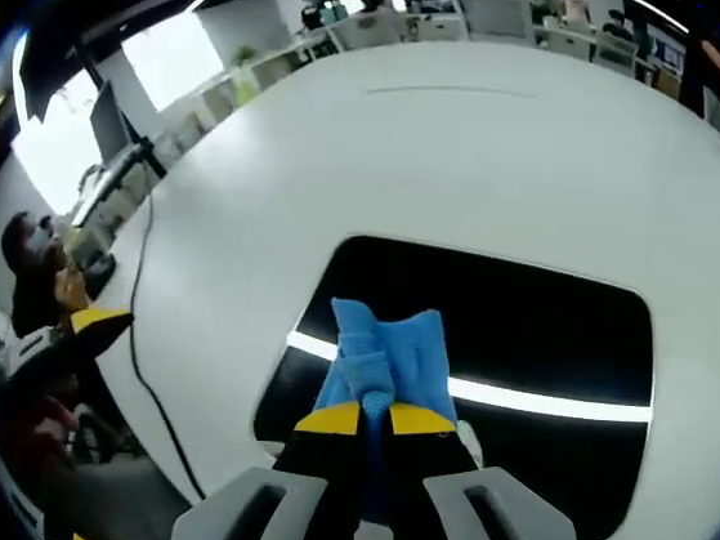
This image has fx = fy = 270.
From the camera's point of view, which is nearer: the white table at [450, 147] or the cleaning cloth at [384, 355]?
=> the cleaning cloth
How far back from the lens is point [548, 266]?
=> approx. 14.8 cm
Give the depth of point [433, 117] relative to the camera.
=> approx. 29.1 cm
